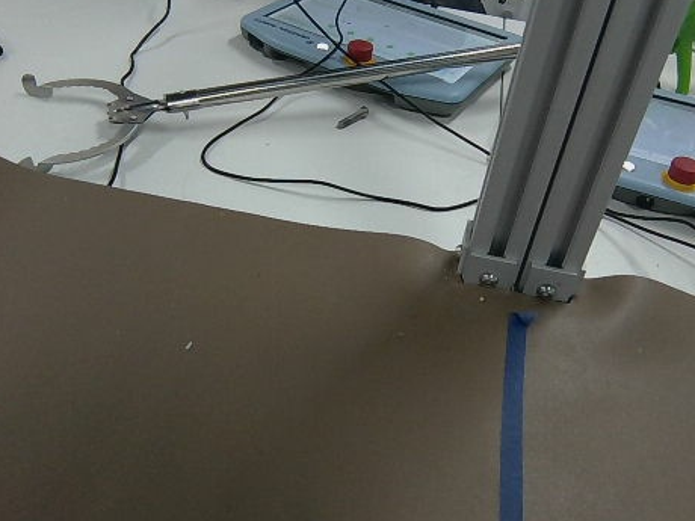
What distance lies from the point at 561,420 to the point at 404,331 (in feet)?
0.295

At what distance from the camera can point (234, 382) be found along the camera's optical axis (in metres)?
0.335

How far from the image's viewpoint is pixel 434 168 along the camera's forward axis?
27.08 inches

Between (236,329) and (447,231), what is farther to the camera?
(447,231)

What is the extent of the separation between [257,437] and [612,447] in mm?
165

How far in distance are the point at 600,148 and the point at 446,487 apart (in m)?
0.174

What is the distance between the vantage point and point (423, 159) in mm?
698

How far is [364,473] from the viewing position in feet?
1.002

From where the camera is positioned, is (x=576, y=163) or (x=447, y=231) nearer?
(x=576, y=163)

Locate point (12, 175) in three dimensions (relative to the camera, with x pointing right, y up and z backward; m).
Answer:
(-0.205, 0.052, -0.436)

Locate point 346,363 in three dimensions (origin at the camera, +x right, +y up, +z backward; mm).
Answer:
(0, -51, -351)

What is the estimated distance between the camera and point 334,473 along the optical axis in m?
0.304

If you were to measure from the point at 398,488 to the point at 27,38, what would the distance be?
0.730 m

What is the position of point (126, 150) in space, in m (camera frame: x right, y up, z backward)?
(-0.207, 0.104, -0.661)

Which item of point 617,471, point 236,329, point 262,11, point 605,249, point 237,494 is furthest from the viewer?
point 262,11

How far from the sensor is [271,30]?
0.821m

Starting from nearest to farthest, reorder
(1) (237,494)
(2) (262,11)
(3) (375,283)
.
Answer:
1. (1) (237,494)
2. (3) (375,283)
3. (2) (262,11)

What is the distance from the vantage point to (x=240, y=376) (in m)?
0.339

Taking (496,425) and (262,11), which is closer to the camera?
(496,425)

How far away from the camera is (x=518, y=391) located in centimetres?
34.6

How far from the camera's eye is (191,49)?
2.729 feet

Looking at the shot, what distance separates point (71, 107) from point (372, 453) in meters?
0.542

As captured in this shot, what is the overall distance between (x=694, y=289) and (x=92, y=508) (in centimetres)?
50.2
